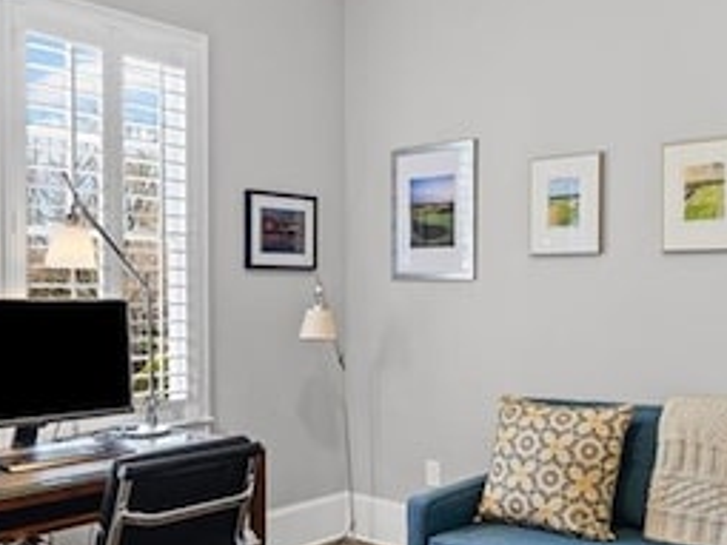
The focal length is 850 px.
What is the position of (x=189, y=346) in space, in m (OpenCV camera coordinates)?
(-0.78, 0.34, 3.82)

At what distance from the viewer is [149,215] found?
3.67 m

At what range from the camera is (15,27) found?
3.24 metres

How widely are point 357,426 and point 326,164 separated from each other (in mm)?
1388

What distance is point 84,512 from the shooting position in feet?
8.50

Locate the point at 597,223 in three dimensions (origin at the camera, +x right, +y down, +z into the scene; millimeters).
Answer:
(984, -201, 3580)

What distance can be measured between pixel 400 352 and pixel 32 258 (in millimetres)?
1854

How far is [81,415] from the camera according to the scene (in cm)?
302

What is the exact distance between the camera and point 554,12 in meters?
3.75

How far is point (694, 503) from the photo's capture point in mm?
2917

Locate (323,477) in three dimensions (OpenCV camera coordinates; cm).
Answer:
(-21, 107, 438)

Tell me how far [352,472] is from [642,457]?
1.75 metres

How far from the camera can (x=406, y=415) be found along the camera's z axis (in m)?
4.27

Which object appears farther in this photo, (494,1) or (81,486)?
(494,1)

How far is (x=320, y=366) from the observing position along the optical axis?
4.41m

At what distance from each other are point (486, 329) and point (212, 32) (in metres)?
1.87

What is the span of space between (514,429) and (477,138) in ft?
4.79

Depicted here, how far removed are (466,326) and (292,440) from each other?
1.04 meters

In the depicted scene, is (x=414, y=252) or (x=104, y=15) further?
(x=414, y=252)

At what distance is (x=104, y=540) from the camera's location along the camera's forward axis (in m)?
2.21

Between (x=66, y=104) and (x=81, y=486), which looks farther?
(x=66, y=104)

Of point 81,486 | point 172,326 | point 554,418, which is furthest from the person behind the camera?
point 172,326

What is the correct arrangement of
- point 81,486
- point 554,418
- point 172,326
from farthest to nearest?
point 172,326 > point 554,418 > point 81,486
